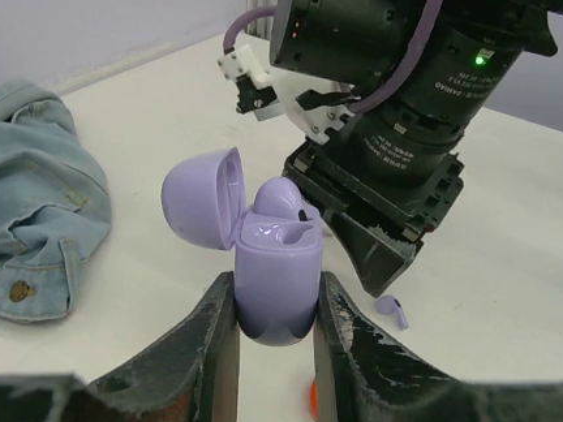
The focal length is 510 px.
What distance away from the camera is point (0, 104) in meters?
0.523

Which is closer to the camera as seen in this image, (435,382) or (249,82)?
(435,382)

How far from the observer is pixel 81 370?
0.356 m

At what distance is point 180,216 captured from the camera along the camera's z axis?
0.377 feet

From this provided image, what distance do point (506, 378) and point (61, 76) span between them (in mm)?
638

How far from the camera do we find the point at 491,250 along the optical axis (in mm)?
477

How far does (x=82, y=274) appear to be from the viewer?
430 mm

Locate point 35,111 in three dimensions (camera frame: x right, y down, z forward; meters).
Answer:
(-0.269, -0.109, 0.558)

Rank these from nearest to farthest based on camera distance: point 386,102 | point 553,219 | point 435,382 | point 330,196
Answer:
point 435,382, point 386,102, point 330,196, point 553,219

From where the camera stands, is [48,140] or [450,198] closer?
[450,198]

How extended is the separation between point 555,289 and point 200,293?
12.13 inches

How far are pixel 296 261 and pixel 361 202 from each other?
8.64 inches

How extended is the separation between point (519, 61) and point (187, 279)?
58.6 cm

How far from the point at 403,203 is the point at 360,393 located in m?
0.244

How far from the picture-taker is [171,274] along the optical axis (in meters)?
0.434

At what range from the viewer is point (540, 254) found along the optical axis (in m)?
0.477

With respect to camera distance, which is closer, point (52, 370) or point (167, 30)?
point (52, 370)

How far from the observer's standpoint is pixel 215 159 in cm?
12.2

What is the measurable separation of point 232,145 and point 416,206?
0.340m

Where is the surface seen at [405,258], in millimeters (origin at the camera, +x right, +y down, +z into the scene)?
(78, 30, 316)

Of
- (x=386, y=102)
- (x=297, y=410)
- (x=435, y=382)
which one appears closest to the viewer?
(x=435, y=382)

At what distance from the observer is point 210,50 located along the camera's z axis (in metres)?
0.836

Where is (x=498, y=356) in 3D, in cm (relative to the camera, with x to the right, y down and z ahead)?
(16.5, 11.1, 38.2)
